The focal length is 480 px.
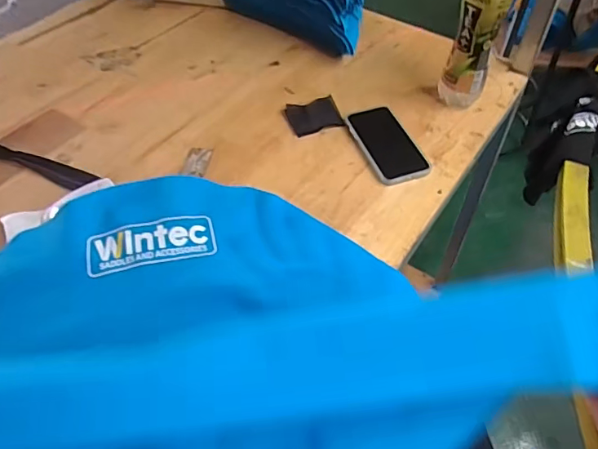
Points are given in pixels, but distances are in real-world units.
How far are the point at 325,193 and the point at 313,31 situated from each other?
1.110 feet

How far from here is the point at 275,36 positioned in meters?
0.853

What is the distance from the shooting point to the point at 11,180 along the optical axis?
25.27 inches

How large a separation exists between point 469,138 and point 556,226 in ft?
0.734

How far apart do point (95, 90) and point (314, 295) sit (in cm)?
52.1

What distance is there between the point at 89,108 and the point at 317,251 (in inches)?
17.74

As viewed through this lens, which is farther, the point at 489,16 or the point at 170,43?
the point at 170,43

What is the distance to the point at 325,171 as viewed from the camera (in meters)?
0.647

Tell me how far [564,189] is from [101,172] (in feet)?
2.346

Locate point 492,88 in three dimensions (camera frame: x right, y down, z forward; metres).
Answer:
(0.311, -0.218, 0.761)

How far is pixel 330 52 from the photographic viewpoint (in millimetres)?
816

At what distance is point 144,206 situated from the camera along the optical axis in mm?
521

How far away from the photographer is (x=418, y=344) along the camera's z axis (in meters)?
0.410

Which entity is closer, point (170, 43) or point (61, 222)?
point (61, 222)

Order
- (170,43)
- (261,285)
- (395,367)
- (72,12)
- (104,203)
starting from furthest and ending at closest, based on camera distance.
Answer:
(72,12), (170,43), (104,203), (261,285), (395,367)

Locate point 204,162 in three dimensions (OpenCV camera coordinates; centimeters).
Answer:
(-12.9, -8.4, 65.8)

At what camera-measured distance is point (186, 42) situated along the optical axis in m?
0.843

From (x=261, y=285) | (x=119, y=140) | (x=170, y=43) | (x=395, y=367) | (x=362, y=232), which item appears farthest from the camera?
(x=170, y=43)

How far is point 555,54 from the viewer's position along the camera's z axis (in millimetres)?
1582

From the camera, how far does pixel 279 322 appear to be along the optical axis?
0.452 m

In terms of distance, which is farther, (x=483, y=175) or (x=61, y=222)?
(x=483, y=175)

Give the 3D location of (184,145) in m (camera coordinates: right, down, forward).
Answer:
(-0.160, -0.110, 0.680)

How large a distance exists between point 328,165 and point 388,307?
267mm
